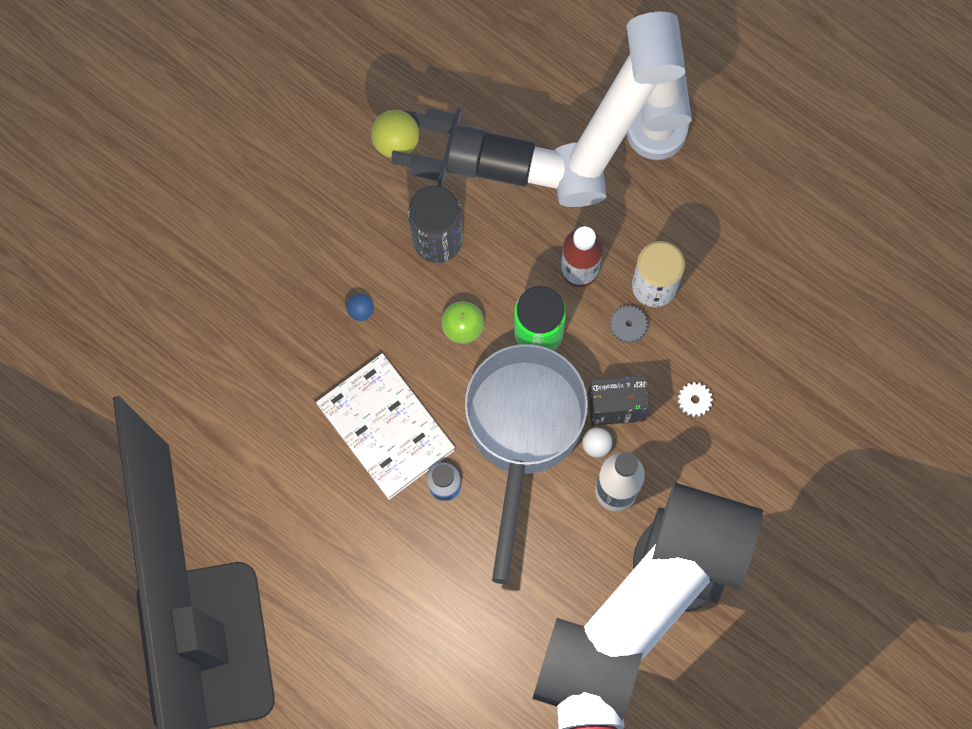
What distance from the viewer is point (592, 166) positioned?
8.425 feet

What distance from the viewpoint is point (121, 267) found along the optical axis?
8.843 feet

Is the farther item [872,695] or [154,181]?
[154,181]

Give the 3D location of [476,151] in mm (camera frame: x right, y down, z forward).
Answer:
(-13, -300, 2592)

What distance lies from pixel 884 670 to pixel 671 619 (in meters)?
0.482

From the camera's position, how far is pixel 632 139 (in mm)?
2698

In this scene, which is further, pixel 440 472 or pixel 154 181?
pixel 154 181

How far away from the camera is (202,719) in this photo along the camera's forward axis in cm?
240.8

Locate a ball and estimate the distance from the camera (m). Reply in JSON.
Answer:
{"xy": [360, 307], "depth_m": 2.638}

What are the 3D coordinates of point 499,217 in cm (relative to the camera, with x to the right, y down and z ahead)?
(2.0, -21.6, 270.6)

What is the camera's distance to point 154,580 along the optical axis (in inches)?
87.56

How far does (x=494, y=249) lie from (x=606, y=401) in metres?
0.308

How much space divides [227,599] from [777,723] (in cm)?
78.4

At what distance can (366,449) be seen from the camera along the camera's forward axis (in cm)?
261.0

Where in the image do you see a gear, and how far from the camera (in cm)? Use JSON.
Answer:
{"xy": [692, 406], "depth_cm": 263.4}

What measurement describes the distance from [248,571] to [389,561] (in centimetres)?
19.9

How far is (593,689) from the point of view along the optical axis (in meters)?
2.203

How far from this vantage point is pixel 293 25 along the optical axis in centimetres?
277.6
